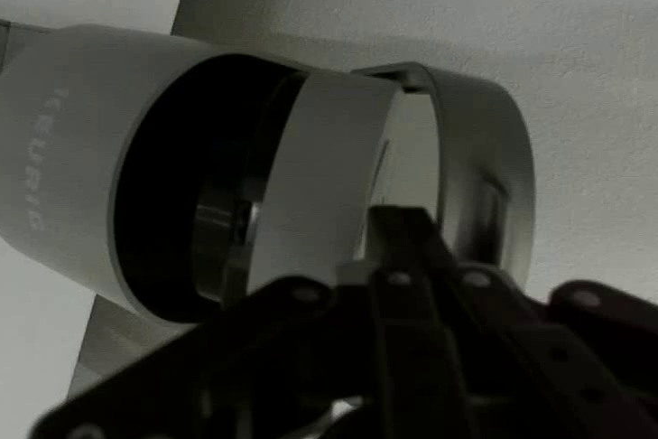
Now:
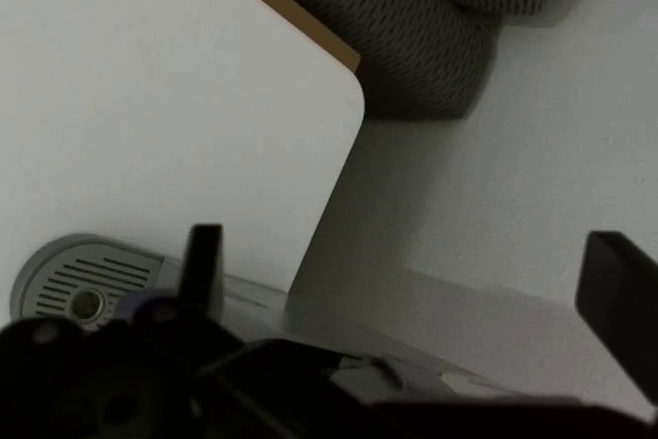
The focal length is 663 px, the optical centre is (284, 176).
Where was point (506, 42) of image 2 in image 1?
out of view
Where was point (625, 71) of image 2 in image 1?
out of view
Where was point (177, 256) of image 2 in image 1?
[25, 23]
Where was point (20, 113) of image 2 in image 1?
out of view
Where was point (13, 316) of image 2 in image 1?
out of view
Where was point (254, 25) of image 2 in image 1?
out of view
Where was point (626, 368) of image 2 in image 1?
on the gripper
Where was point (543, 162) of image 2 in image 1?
out of view
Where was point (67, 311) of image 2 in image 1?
out of view
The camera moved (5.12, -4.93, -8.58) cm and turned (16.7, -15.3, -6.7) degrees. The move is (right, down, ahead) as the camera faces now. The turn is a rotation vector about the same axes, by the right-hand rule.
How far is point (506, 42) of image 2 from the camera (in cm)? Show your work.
Match in image 1: out of view, so can't triangulate
Estimated depth ≈ 93.3 cm
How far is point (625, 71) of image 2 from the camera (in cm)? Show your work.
Match in image 1: out of view, so can't triangulate
Estimated depth ≈ 77.2 cm
